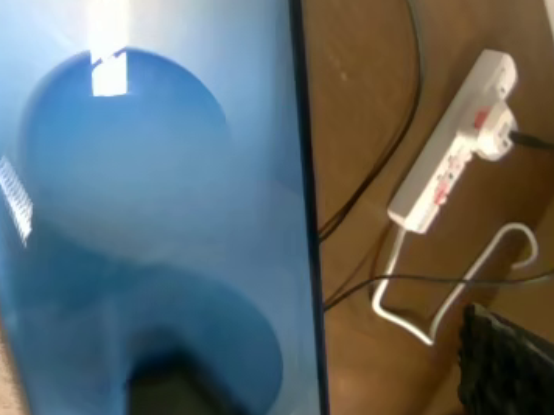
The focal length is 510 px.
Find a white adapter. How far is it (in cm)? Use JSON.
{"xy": [476, 123], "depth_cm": 49.0}
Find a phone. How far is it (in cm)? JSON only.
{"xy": [106, 8], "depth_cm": 9.0}
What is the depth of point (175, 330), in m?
0.114
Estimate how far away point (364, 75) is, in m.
0.426
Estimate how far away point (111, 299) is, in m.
0.111
